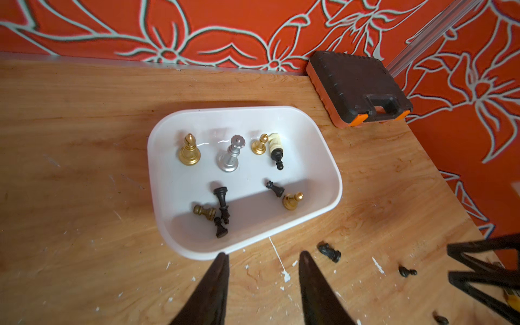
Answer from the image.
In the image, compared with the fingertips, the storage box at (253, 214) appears higher.
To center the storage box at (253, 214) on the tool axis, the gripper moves 14mm to the left and 102mm down.
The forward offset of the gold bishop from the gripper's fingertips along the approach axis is 159mm.
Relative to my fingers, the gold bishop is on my left.
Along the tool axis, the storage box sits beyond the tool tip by 140mm.
